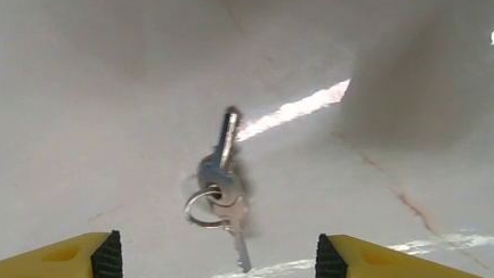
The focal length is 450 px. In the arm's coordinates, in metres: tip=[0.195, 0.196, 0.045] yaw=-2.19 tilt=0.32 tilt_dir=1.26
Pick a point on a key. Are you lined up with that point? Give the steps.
Key: pixel (232, 214)
Where the gripper would land: (255, 163)
Offset right in the picture ≈ -0.007 m
Offset up in the picture ≈ -0.022 m
Picture right, in the arm's axes = (cos(yaw), sin(yaw)) = (cos(-2.19), sin(-2.19)) = (-0.580, -0.814)
Picture up, in the arm's axes = (-sin(yaw), cos(yaw)) = (0.814, -0.580)
Move = offset right * picture right + offset up * picture up = -0.007 * (-0.580, -0.814) + (-0.022) * (0.814, -0.580) = (-0.014, 0.018) m
New position = tip + move = (0.195, 0.196) + (-0.014, 0.018) = (0.181, 0.214) m
Length of the move = sqrt((-0.014)^2 + 0.018^2) = 0.023 m
Lined up (within 0.02 m)? 0.023 >= 0.02, so no
